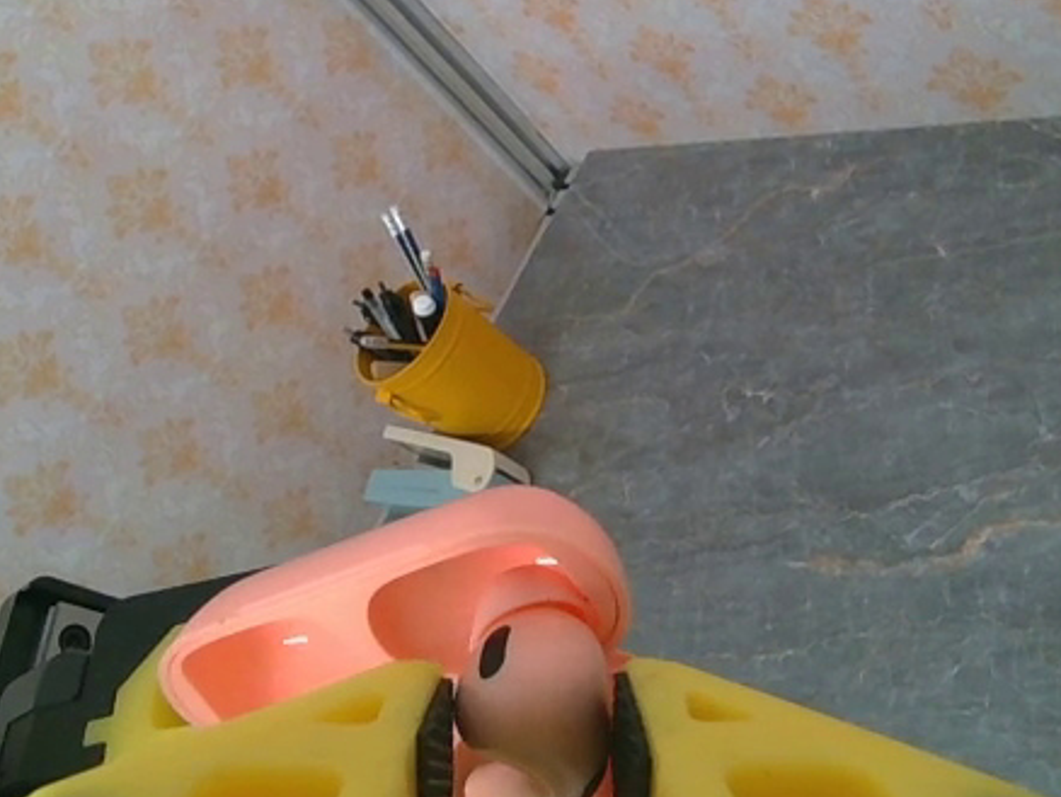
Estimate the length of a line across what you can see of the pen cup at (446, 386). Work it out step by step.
Physical size ≈ 9.3 cm
Edge pixels: (411, 419), (505, 334)
Size in the image = √((505 - 411)² + (419 - 334)²) = 127 px
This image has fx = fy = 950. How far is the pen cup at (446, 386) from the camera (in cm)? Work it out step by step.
Depth = focal length · physical size / size in the image = 950 · 9.3 / 127 = 69.6 cm
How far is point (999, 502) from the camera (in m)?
0.471
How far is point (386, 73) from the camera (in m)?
0.823
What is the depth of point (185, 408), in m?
0.736
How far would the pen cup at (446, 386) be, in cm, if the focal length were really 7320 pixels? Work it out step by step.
Depth = focal length · physical size / size in the image = 7320 · 9.3 / 127 = 536.0 cm
